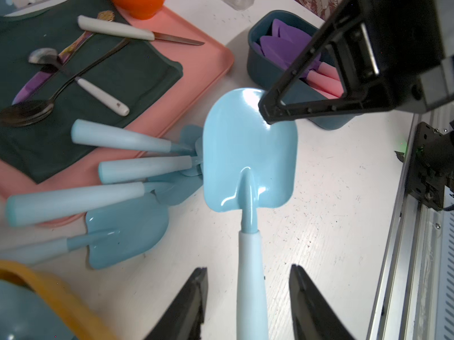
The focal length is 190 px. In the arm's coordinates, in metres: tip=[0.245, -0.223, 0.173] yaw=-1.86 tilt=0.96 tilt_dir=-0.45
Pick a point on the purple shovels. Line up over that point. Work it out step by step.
Purple shovels: pixel (281, 44)
Going straight down, the gripper lands at: (220, 272)
Offset right in the image ≈ 0.092 m
Offset up in the image ≈ 0.373 m
Image right, in the arm's axes = (cos(yaw), sin(yaw)) = (cos(-1.86), sin(-1.86)) = (-0.285, -0.958)
Image up, in the arm's axes = (-sin(yaw), cos(yaw)) = (0.958, -0.285)
Move = offset right * image right + offset up * image up = 0.092 * (-0.285, -0.958) + 0.373 * (0.958, -0.285) = (0.331, -0.194) m
New position = tip + move = (0.245, -0.223) + (0.331, -0.194) = (0.576, -0.417) m
Length of the move = sqrt(0.331^2 + (-0.194)^2) = 0.384 m
Lined up to begin with (within 0.02 m)? 0.384 >= 0.02, so no
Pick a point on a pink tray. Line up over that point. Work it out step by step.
Pink tray: pixel (210, 59)
Going straight down, the gripper lands at: (220, 272)
Offset right in the image ≈ -0.042 m
Offset up in the image ≈ 0.347 m
Image right, in the arm's axes = (cos(yaw), sin(yaw)) = (cos(-1.86), sin(-1.86)) = (-0.285, -0.958)
Image up, in the arm's axes = (-sin(yaw), cos(yaw)) = (0.958, -0.285)
Move = offset right * image right + offset up * image up = -0.042 * (-0.285, -0.958) + 0.347 * (0.958, -0.285) = (0.344, -0.059) m
New position = tip + move = (0.245, -0.223) + (0.344, -0.059) = (0.589, -0.282) m
Length of the move = sqrt(0.344^2 + (-0.059)^2) = 0.349 m
Lined up to begin with (within 0.02 m)? 0.349 >= 0.02, so no
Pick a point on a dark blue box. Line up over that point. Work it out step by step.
Dark blue box: pixel (263, 67)
Going straight down, the gripper lands at: (220, 272)
Offset right in the image ≈ 0.051 m
Offset up in the image ≈ 0.296 m
Image right, in the arm's axes = (cos(yaw), sin(yaw)) = (cos(-1.86), sin(-1.86)) = (-0.285, -0.958)
Image up, in the arm's axes = (-sin(yaw), cos(yaw)) = (0.958, -0.285)
Move = offset right * image right + offset up * image up = 0.051 * (-0.285, -0.958) + 0.296 * (0.958, -0.285) = (0.269, -0.133) m
New position = tip + move = (0.245, -0.223) + (0.269, -0.133) = (0.514, -0.356) m
Length of the move = sqrt(0.269^2 + (-0.133)^2) = 0.300 m
Lined up to begin with (within 0.02 m)? 0.300 >= 0.02, so no
